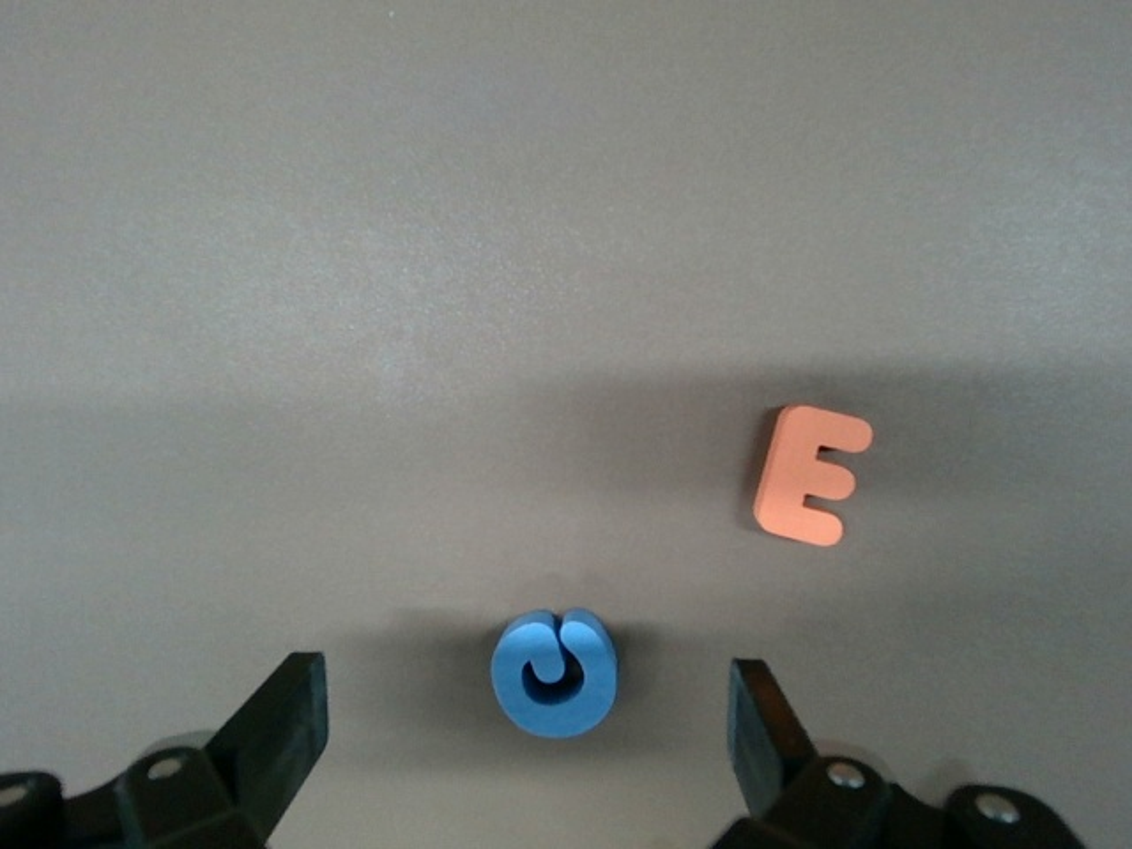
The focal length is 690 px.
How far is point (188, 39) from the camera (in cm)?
17.0
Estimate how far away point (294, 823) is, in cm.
19.2
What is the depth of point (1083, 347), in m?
0.16
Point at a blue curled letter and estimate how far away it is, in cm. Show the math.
Location: (552, 667)
Edge pixels: (492, 673), (616, 673)
Apparent size = 616 - 492 = 124 px
Actual size: about 3.1 cm
Distance from the camera = focal length * actual size / apparent size = 690 * 3.1 / 124 = 17.2 cm
